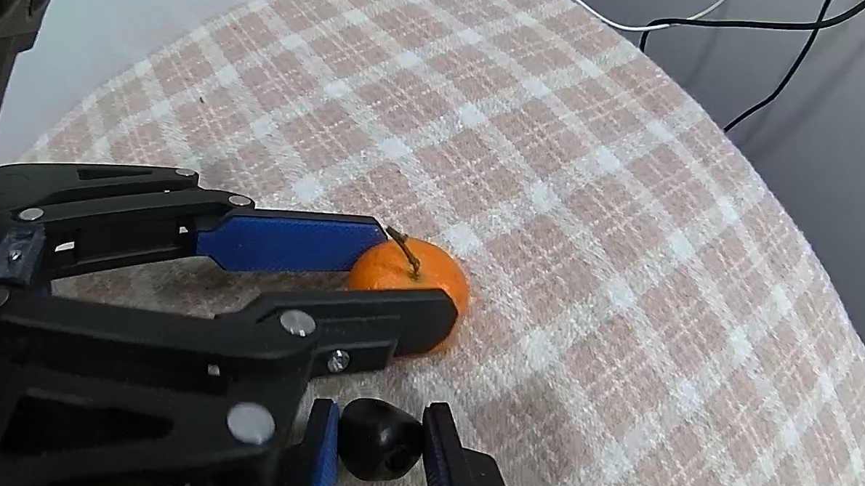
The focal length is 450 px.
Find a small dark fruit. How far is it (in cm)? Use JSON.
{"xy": [379, 438], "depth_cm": 11.4}
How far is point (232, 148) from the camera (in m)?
0.19
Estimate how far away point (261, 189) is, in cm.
17.6
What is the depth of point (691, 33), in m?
0.25
